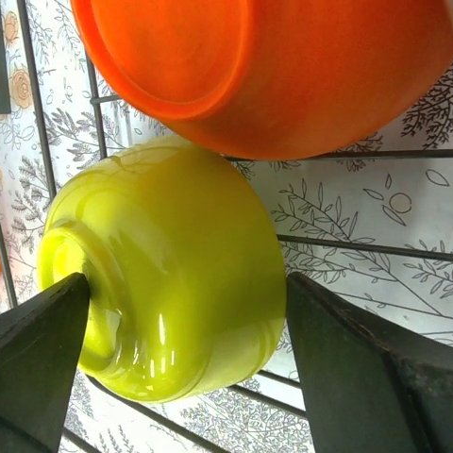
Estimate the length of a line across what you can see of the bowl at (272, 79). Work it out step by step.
True span ≈ 8.1 cm
Edge pixels: (106, 79), (436, 79)
Span in the image = 436 − 106 = 330 px
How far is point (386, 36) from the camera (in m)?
0.08
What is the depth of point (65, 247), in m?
0.14
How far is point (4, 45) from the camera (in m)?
0.28
